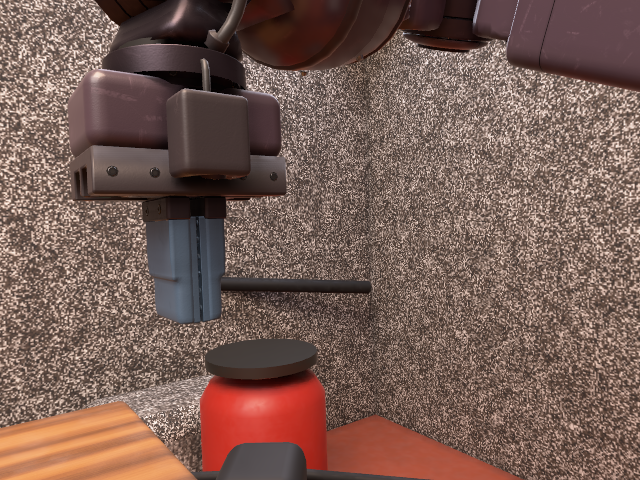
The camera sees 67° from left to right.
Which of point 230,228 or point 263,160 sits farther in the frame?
point 230,228

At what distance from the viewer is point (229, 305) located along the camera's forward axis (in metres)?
2.002

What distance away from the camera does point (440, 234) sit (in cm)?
208.9

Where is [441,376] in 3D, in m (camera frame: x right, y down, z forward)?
(0.537, 0.604, 2.121)

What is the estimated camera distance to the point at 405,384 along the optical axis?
7.558ft

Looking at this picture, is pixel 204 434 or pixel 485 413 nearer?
pixel 204 434

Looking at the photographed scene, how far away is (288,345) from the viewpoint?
1.533 meters

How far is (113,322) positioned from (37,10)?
1.086 metres

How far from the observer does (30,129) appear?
1.581 meters

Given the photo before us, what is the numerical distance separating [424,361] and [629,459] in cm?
85.6

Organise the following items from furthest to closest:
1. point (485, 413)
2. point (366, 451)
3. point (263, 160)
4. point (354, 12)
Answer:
point (366, 451) > point (485, 413) > point (354, 12) > point (263, 160)

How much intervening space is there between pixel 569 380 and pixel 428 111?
1.208 m

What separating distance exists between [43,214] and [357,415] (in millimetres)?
1685

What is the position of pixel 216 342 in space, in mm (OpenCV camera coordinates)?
(-425, 421, 1969)

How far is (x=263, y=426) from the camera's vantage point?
1284 millimetres

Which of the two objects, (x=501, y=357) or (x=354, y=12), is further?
(x=501, y=357)

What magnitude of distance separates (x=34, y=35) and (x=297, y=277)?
1343 millimetres

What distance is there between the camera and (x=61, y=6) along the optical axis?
1.632 m

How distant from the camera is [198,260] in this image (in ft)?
0.773

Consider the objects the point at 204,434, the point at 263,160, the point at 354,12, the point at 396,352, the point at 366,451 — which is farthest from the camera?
the point at 396,352

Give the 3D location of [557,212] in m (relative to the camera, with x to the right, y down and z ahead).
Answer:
(0.826, -0.096, 1.668)

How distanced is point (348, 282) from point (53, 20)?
1.478 m

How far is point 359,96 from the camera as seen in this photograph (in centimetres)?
241.3
